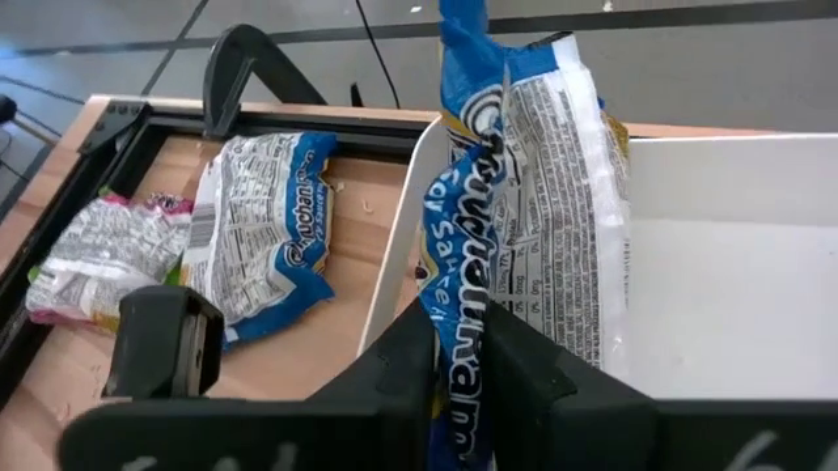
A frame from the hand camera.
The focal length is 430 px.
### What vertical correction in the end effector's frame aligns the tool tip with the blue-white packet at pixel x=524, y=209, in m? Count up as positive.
0.025

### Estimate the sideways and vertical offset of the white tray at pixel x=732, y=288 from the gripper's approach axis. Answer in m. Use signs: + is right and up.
(0.122, -0.026)

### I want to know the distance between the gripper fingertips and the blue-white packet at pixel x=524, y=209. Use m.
0.031

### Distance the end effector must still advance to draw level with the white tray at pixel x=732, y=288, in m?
0.062

